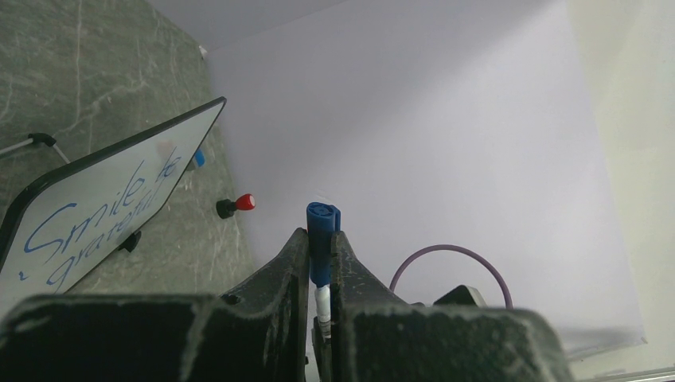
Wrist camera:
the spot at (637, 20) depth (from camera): 76.8 cm
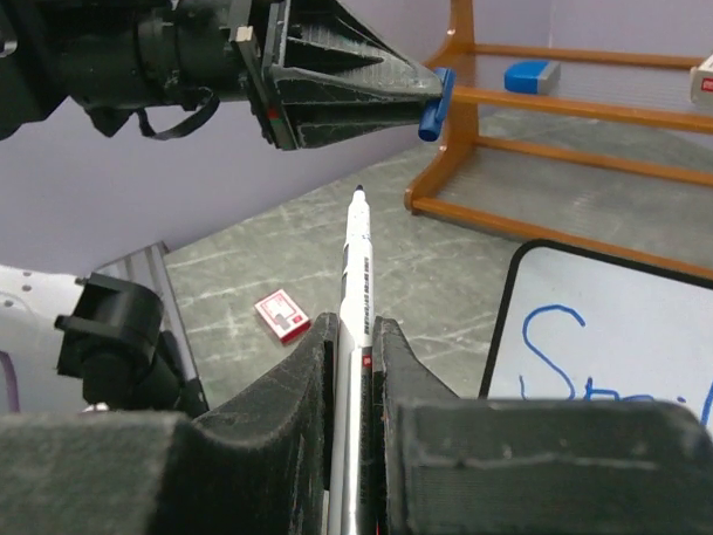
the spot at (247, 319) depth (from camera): 59.2 cm
